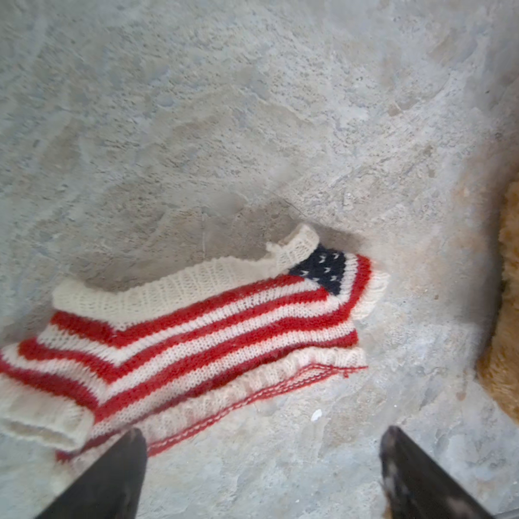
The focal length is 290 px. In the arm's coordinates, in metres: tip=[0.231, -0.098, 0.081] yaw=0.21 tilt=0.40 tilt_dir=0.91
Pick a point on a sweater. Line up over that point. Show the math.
Sweater: pixel (184, 332)
Going straight down, the gripper lands at: (218, 346)
Error right in the image ≈ -0.018 m
Error up in the image ≈ 0.011 m
Image right, in the arm's axes = (cos(yaw), sin(yaw)) = (cos(0.21), sin(0.21)) = (0.978, 0.208)
Image up, in the arm's axes = (-sin(yaw), cos(yaw)) = (-0.208, 0.978)
Move = error right * image right + error up * image up = -0.018 * (0.978, 0.208) + 0.011 * (-0.208, 0.978) = (-0.020, 0.007) m
Target = tip + move = (0.231, -0.098) + (-0.020, 0.007) = (0.211, -0.091) m
Length of the move = sqrt((-0.020)^2 + 0.007^2) = 0.021 m
Already lined up (within 0.02 m)? 0.021 >= 0.02, so no
